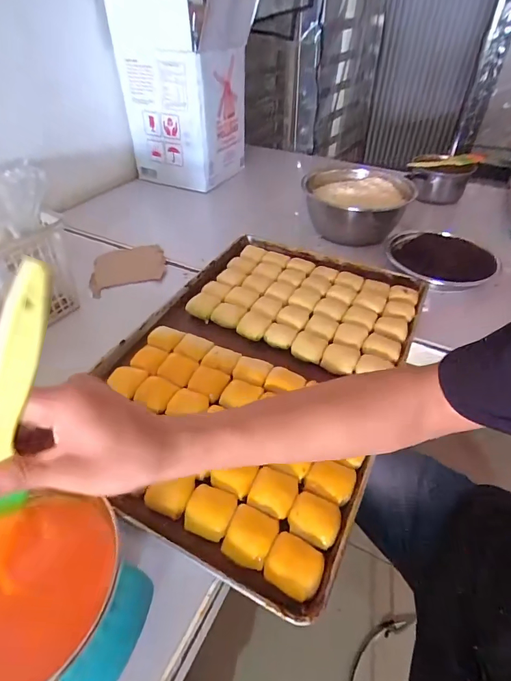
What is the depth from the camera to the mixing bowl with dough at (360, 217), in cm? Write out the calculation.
Edge pixels: (304, 195), (416, 195)
Real size across the line of sight: about 26.7 cm
Size in the image = 416 - 304 = 112 px
Focal length: about 380 px
Distance from the camera = focal length * real size / size in the image = 380 * 26.7 / 112 = 90.6 cm
